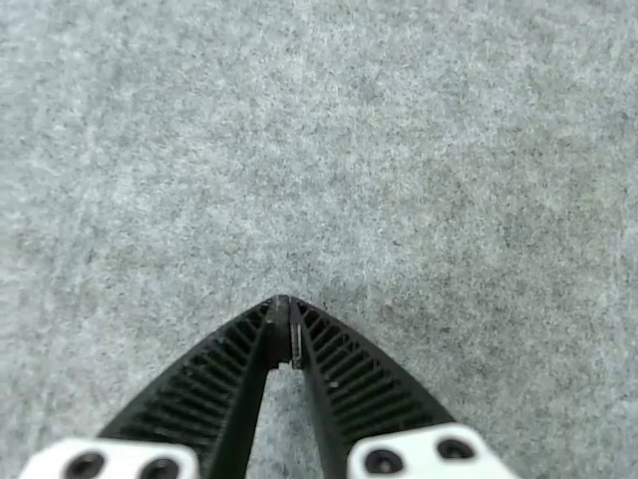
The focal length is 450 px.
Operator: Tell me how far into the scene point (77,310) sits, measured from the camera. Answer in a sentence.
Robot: From the viewpoint of this photo, point (77,310) is 0.148 m away.
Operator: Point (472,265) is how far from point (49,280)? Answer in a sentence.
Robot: In the real scene, point (49,280) and point (472,265) are separated by 0.140 m, point to point.
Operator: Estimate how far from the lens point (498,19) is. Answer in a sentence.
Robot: Looking through the camera, point (498,19) is about 0.172 m away.
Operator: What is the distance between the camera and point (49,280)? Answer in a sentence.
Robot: From the viewpoint of this photo, point (49,280) is 0.150 m away.
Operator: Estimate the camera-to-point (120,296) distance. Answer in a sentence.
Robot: Point (120,296) appears at a camera distance of 0.148 m.
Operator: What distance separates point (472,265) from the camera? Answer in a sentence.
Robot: The estimated depth of point (472,265) from the camera is 0.151 m.
